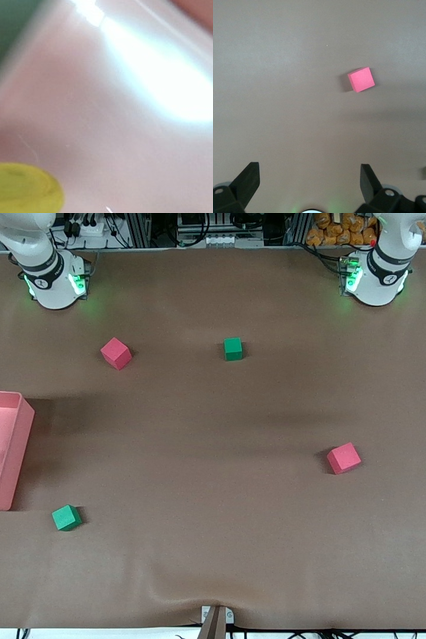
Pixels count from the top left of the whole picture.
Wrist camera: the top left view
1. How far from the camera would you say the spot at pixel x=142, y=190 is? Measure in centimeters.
Maybe 30.6 cm.
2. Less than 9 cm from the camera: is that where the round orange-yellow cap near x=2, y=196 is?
Nope.
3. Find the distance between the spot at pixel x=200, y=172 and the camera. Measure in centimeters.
Estimated at 30.6 cm.
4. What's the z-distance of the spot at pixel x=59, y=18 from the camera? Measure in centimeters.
Roughly 27.7 cm from the viewpoint.
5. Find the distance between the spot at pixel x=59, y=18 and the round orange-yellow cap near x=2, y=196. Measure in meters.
That's roughly 0.174 m.
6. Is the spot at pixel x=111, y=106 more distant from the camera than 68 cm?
Nope.
